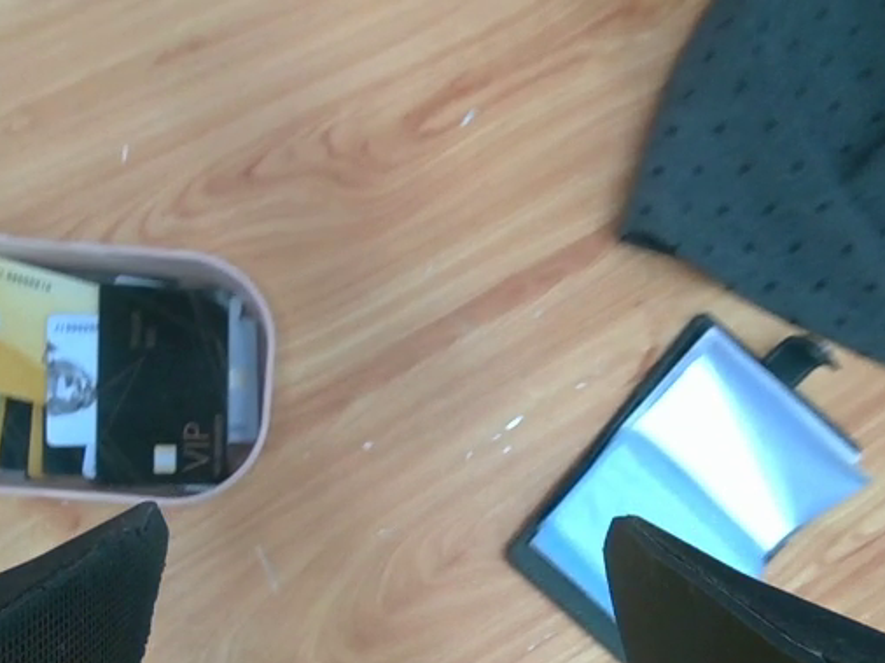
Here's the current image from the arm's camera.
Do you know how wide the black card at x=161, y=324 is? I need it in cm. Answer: I'd put it at 5.2 centimeters.
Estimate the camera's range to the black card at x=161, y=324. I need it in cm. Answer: 32.1 centimeters, roughly.
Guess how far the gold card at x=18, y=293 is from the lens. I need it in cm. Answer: The camera is 31.1 centimeters from the gold card at x=18, y=293.
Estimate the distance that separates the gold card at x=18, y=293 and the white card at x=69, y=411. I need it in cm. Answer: Roughly 5.4 centimeters in a straight line.
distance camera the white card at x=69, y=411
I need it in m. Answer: Somewhere near 0.310 meters.
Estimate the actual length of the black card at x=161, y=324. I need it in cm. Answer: Estimated 8.3 centimeters.
